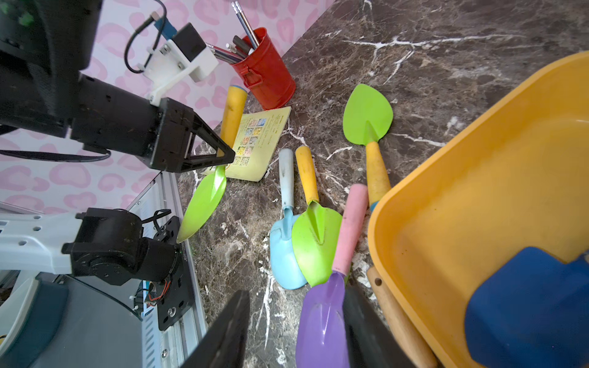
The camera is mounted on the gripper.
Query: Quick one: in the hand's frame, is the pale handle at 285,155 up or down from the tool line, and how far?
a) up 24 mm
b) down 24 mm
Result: b) down 24 mm
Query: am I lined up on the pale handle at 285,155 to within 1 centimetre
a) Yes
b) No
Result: b) No
